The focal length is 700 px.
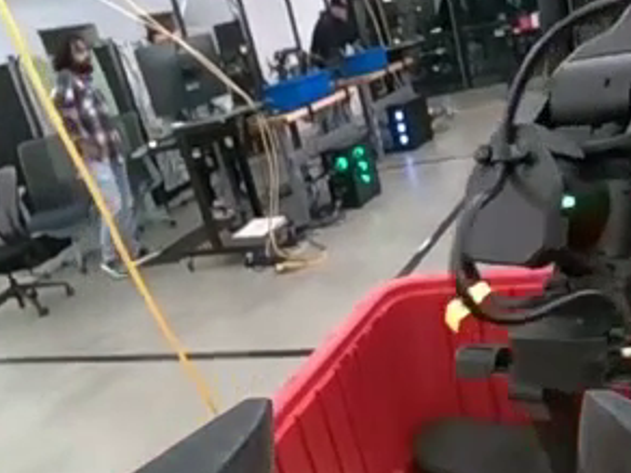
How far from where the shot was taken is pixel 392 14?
19.415 feet

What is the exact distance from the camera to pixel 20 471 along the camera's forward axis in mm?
2740

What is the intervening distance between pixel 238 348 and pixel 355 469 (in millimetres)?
2821

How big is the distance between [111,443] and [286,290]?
4.561ft

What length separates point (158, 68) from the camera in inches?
175.92

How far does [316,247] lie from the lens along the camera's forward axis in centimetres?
449.0

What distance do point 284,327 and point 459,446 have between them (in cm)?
284.6

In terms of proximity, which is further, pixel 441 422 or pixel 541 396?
pixel 441 422

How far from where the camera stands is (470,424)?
603 mm

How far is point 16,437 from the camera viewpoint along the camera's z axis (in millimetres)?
3026

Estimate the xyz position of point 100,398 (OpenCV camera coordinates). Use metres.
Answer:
(-0.976, 0.743, 3.196)

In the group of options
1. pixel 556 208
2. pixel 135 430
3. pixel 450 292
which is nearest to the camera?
pixel 556 208

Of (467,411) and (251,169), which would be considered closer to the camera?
(467,411)

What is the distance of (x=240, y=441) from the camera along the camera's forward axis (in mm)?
85

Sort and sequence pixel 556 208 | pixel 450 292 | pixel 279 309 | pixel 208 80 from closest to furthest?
pixel 556 208 < pixel 450 292 < pixel 279 309 < pixel 208 80

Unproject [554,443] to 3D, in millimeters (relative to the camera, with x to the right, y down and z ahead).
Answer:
(160, 139, 450)

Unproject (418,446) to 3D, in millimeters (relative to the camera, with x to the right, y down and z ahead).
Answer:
(90, 183, 593)

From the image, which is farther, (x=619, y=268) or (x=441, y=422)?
(x=441, y=422)

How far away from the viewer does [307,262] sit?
4.228m

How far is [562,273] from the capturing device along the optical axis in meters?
0.404

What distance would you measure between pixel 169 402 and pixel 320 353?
2597 mm

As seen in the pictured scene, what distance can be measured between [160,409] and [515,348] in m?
2.733

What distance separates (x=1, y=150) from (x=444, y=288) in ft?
15.684
